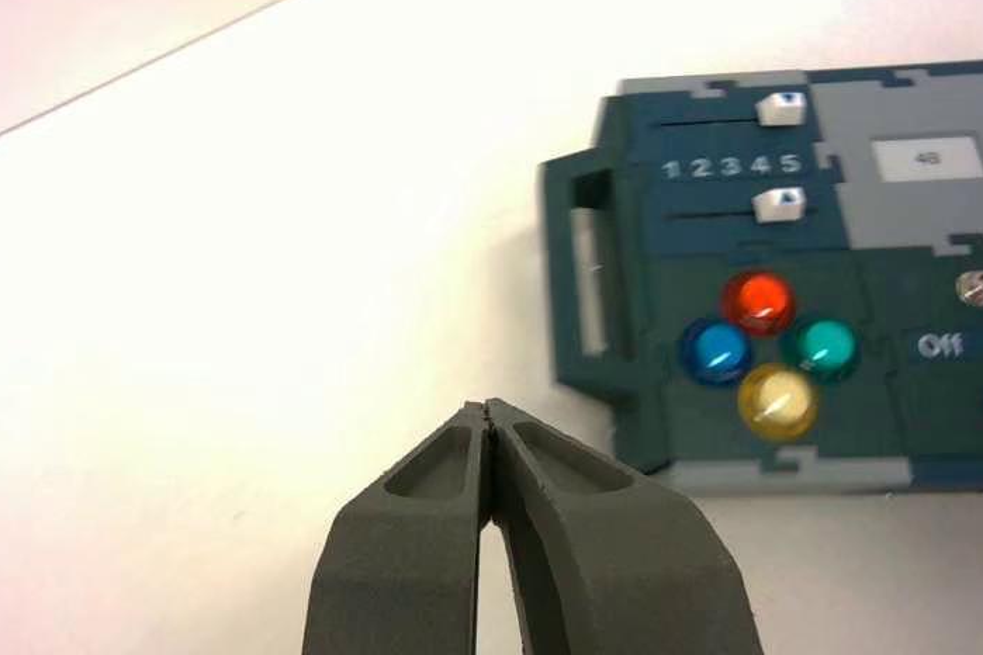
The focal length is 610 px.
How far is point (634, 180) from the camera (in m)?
0.314
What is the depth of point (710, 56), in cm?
44.3
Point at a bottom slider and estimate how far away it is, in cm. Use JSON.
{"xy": [779, 207], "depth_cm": 28.8}
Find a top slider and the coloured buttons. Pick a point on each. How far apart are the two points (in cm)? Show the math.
Top slider: at (782, 110), depth ≈ 30.7 cm
Coloured buttons: at (757, 304), depth ≈ 27.8 cm
Offset in the image plane ≈ 10.4 cm
Depth offset = 30.7 − 27.8 = 2.9 cm
Distance = √(offset in the image plane² + depth offset²) = √(10.4² + 2.9²) = 10.8 cm
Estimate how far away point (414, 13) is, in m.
0.478
